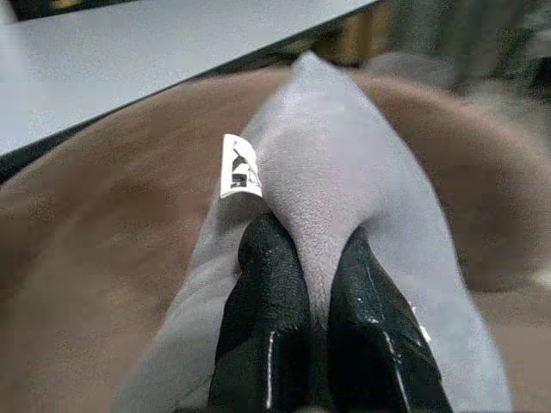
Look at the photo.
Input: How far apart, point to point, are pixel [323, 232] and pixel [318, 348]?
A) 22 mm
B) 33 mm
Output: A)
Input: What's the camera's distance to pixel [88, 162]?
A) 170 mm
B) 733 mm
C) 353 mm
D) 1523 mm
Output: C)
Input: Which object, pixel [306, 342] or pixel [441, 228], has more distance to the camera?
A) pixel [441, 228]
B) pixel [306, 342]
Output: A)
